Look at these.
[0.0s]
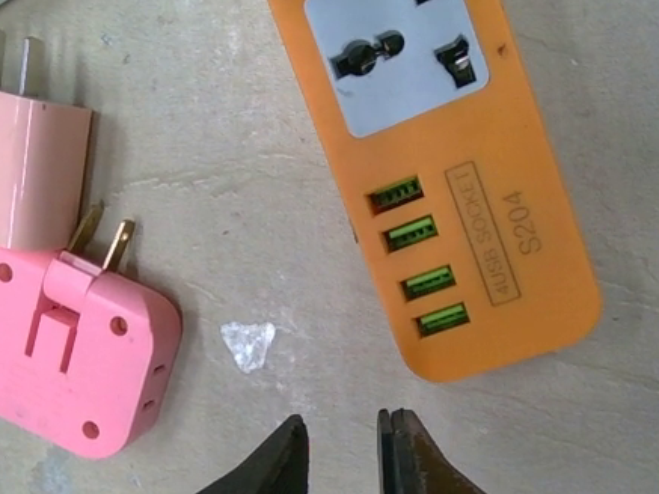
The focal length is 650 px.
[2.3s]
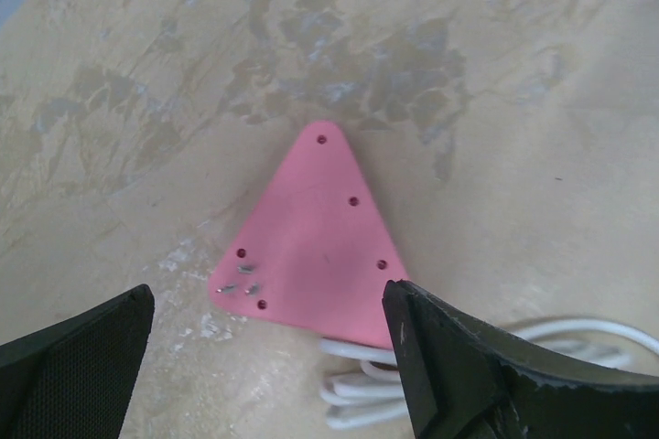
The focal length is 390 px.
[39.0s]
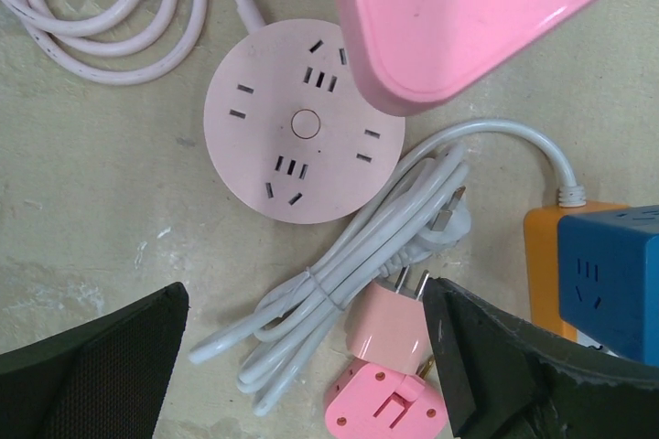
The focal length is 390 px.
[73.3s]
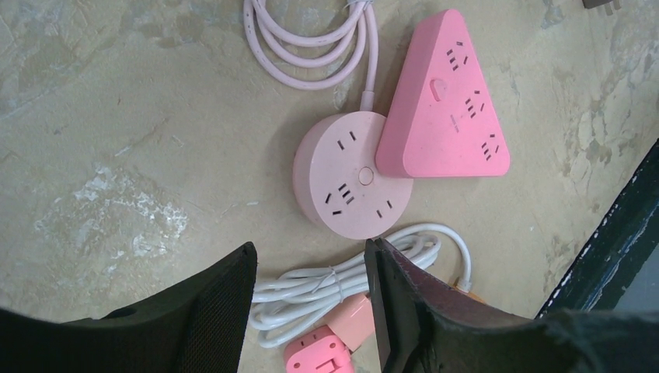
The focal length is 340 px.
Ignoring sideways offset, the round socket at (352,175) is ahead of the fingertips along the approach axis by 9.7 cm.
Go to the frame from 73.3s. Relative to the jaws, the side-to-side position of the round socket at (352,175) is 2.2 cm right.
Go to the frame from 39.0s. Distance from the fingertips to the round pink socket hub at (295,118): 8.9 cm.
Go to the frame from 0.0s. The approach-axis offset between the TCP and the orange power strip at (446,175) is 4.1 cm.
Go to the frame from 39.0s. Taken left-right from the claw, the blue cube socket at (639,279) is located 13.0 cm right.
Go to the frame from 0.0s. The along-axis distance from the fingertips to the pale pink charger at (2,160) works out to 6.7 cm.
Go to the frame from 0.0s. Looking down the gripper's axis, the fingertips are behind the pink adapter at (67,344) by 4.2 cm.
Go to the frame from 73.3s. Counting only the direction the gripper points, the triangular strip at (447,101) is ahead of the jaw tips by 13.9 cm.
